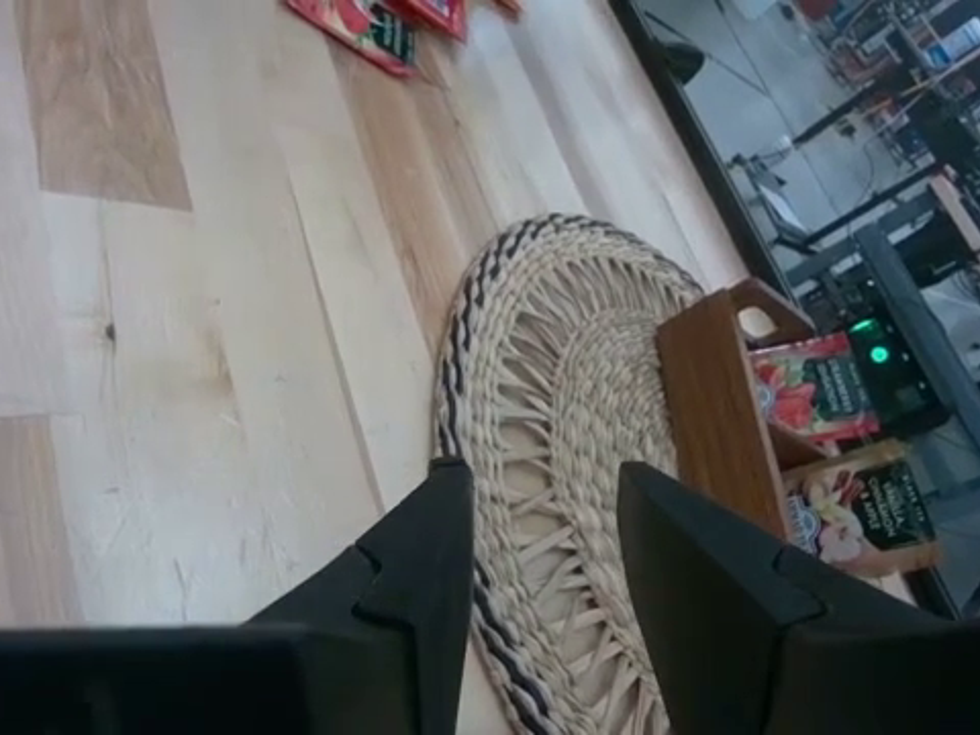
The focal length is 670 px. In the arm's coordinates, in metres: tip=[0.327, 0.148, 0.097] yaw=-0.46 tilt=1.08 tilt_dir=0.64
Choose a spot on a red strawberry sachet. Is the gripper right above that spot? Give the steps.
Red strawberry sachet: pixel (362, 31)
Going straight down, the gripper lands at: (257, 602)
Gap right in the image ≈ 0.008 m
Gap up in the image ≈ 0.296 m
Image right, in the arm's axes = (cos(yaw), sin(yaw)) = (cos(-0.46), sin(-0.46)) = (0.896, -0.444)
Image up, in the arm's axes = (-sin(yaw), cos(yaw)) = (0.444, 0.896)
Move = gap right × image right + gap up × image up = 0.008 × (0.896, -0.444) + 0.296 × (0.444, 0.896) = (0.139, 0.262) m
Goal = tip + move = (0.327, 0.148) + (0.139, 0.262) = (0.466, 0.410) m
Length of the move = √(0.139² + 0.262²) = 0.297 m
Lined up (within 0.02 m)? 0.297 ≥ 0.02, so no
